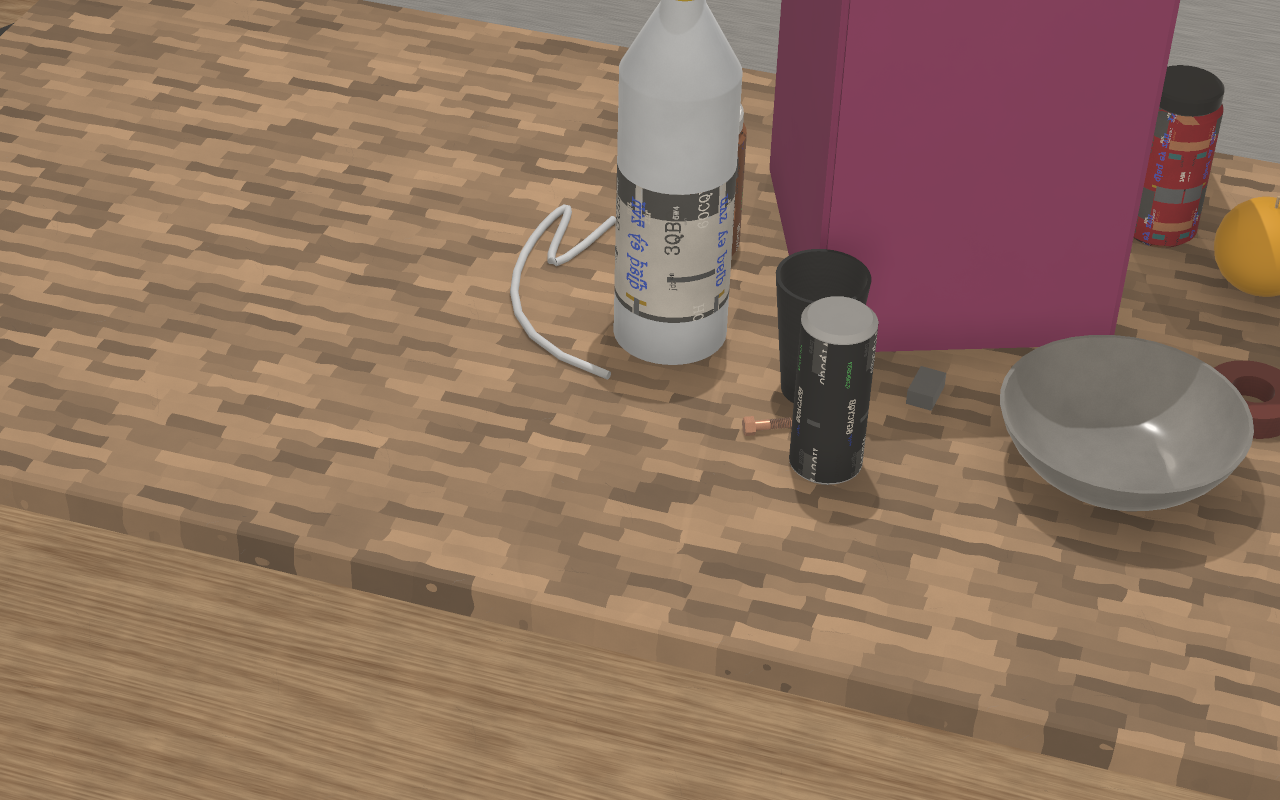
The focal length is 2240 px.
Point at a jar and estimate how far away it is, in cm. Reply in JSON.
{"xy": [1180, 157], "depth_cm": 177.9}
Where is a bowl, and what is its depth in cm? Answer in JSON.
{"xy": [1125, 421], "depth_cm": 165.4}
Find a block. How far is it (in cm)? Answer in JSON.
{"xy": [926, 388], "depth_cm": 166.7}
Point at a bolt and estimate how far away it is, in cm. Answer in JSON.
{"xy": [763, 424], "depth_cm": 163.6}
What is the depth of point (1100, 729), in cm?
142.1
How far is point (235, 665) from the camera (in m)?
2.70
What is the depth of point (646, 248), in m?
1.64
